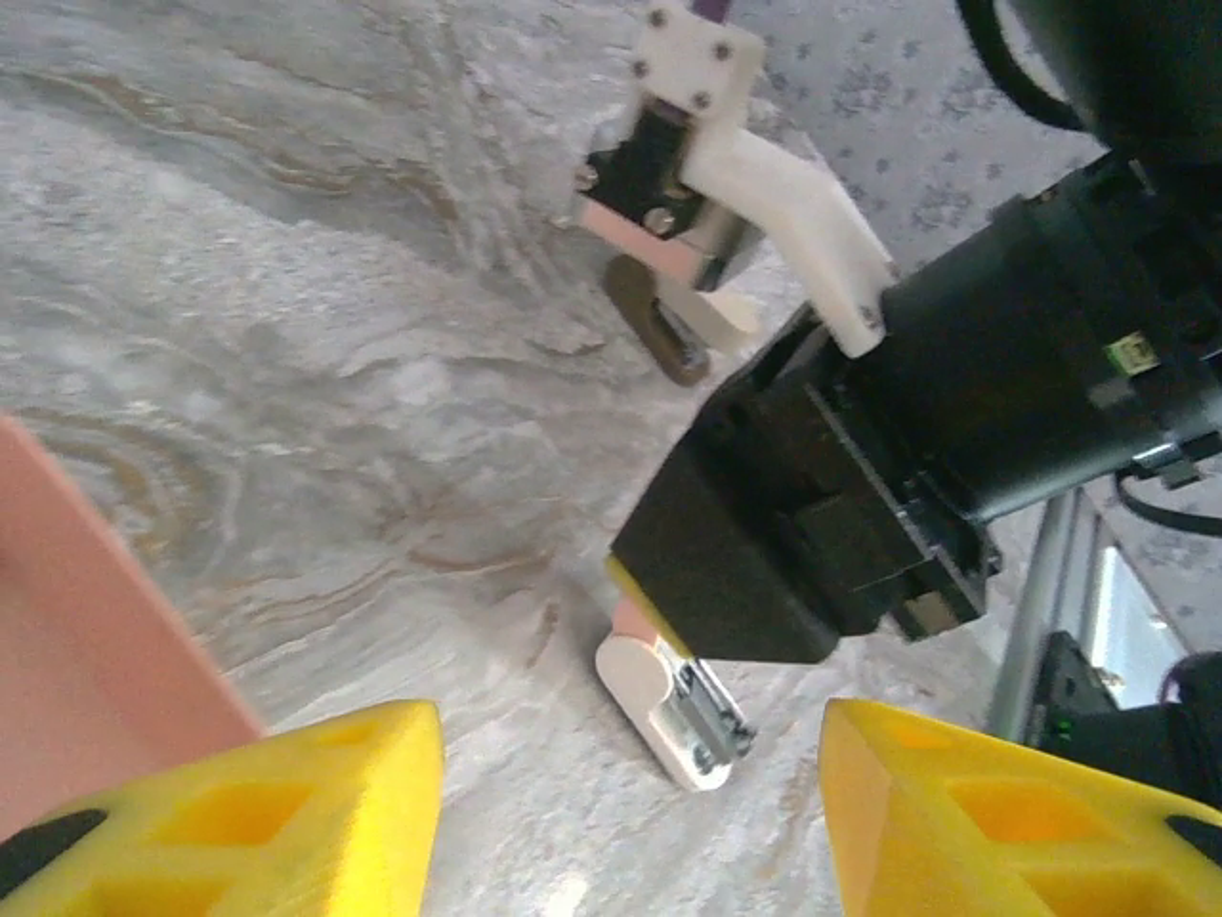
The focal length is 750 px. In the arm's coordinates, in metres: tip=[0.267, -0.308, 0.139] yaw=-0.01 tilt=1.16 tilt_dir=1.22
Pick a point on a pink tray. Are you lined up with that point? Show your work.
Pink tray: at (111, 698)
Going straight down, the gripper lands at: (309, 841)
Gap right in the picture: about -0.050 m
Gap up in the picture: about 0.023 m
Picture right, in the arm's axes = (cos(yaw), sin(yaw)) = (cos(-0.01), sin(-0.01)) = (1.000, -0.010)
Picture up, in the arm's axes = (-sin(yaw), cos(yaw)) = (0.010, 1.000)
Move = gap right * picture right + gap up * picture up = -0.050 * (1.000, -0.010) + 0.023 * (0.010, 1.000) = (-0.050, 0.024) m
Goal = tip + move = (0.267, -0.308) + (-0.050, 0.024) = (0.217, -0.284) m
Length of the move = sqrt((-0.050)^2 + 0.024^2) = 0.055 m
Lined up (within 0.02 m)? 0.055 >= 0.02, so no
